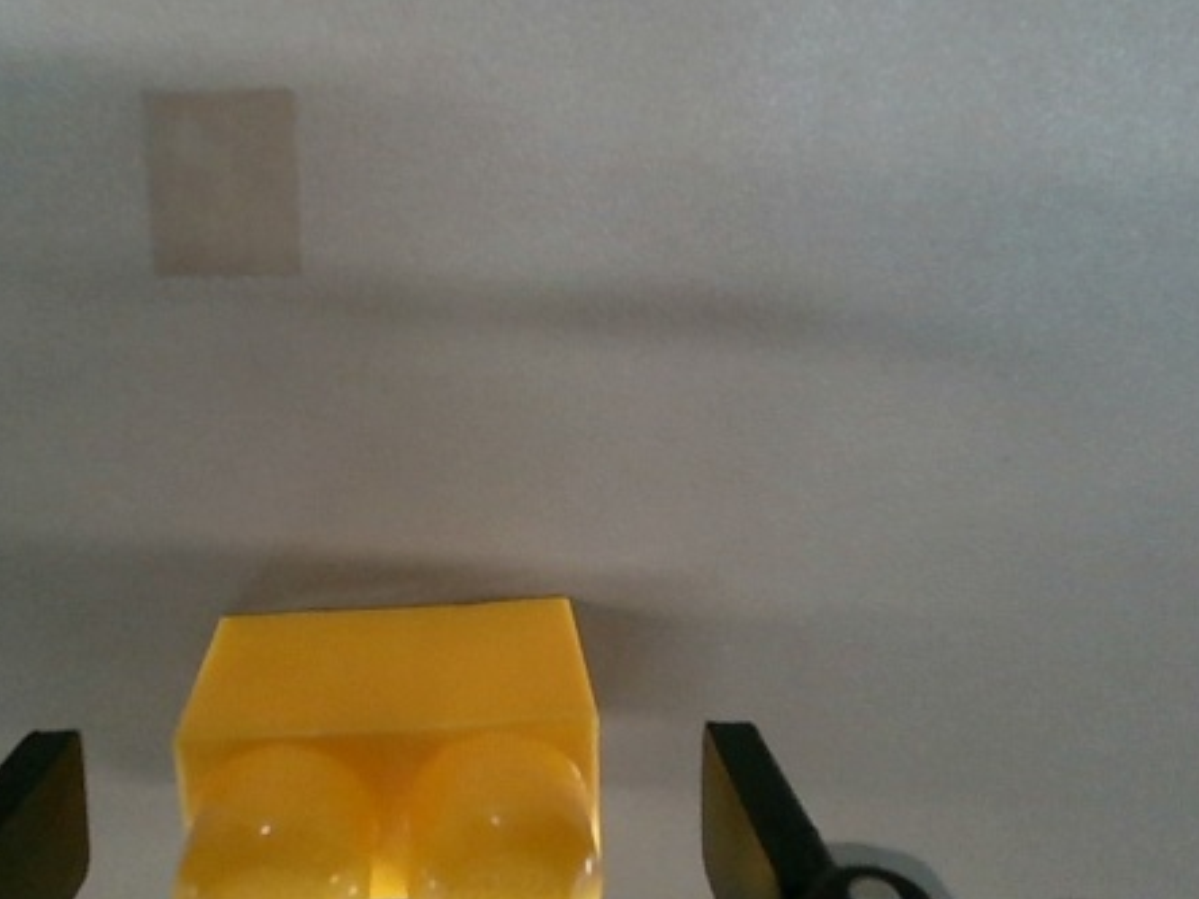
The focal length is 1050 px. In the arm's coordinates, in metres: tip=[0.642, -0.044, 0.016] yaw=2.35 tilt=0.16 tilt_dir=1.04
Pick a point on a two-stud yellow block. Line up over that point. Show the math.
Two-stud yellow block: at (368, 757)
Going straight down, the gripper lands at: (399, 747)
Gap right in the image ~ -0.004 m
Gap up in the image ~ 0.003 m
Image right, in the arm's axes = (cos(yaw), sin(yaw)) = (cos(2.35), sin(2.35)) = (-0.703, 0.711)
Image up, in the arm's axes = (-sin(yaw), cos(yaw)) = (-0.711, -0.703)
Move = gap right * image right + gap up * image up = -0.004 * (-0.703, 0.711) + 0.003 * (-0.711, -0.703) = (0.001, -0.005) m
New position = tip + move = (0.642, -0.044) + (0.001, -0.005) = (0.643, -0.049) m
Length of the move = sqrt(0.001**2 + (-0.005)**2) = 0.005 m
Lined up before the move (within 0.02 m)? 0.005 < 0.02, so yes
